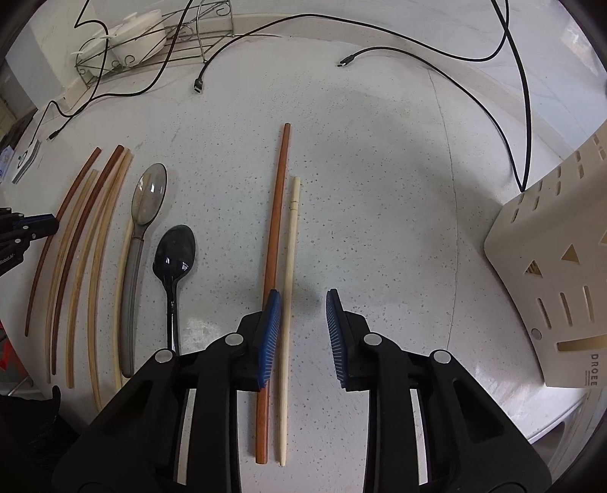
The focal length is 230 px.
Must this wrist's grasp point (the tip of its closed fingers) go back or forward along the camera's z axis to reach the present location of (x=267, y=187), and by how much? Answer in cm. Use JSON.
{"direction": "forward", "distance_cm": 3.1}

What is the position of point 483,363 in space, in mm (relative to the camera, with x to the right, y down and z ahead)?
(142, 97, 121)

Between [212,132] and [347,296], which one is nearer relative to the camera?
[347,296]

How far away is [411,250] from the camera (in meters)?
0.148

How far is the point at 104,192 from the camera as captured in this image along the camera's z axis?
0.155m

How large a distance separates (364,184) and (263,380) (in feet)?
0.466

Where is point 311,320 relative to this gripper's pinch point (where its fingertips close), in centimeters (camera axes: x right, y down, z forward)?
(0.5, 1.1, 0.4)

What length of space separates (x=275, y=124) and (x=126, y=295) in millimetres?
178

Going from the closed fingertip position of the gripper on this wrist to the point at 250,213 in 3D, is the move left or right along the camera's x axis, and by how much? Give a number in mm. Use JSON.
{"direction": "left", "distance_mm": 35}

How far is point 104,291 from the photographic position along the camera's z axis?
13.1 centimetres

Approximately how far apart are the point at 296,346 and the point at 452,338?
110 mm

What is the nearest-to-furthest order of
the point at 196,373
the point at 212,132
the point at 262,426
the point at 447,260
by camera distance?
1. the point at 196,373
2. the point at 262,426
3. the point at 447,260
4. the point at 212,132

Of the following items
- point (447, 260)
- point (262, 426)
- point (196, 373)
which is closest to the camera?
point (196, 373)

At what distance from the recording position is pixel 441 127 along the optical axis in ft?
0.625

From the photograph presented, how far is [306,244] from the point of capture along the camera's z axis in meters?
0.148

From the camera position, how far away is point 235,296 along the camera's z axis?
13.6cm

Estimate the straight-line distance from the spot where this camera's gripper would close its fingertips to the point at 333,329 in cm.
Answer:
3.3

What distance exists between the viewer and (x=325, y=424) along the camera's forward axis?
0.365 ft

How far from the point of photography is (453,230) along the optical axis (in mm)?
154

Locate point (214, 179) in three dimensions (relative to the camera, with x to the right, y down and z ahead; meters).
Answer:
(-0.065, -0.045, 0.161)

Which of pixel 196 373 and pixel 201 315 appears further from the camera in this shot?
pixel 201 315

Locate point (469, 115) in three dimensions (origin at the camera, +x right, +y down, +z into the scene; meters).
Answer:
(0.210, -0.156, 0.205)

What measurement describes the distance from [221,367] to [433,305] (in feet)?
0.447

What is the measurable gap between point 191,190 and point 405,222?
15.9 cm

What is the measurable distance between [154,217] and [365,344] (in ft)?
0.505

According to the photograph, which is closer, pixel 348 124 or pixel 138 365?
pixel 138 365

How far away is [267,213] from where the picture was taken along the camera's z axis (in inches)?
6.05
